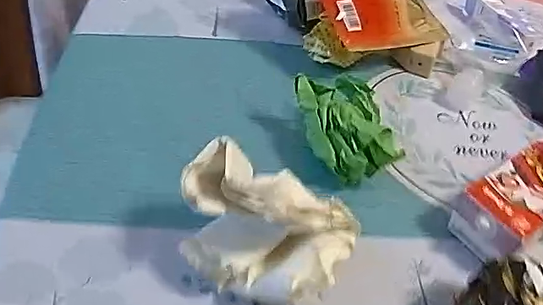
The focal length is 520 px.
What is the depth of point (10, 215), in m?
0.30
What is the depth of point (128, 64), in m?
0.41
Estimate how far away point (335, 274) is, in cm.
30.4
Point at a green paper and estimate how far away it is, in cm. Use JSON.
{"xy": [342, 119], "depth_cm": 34.0}
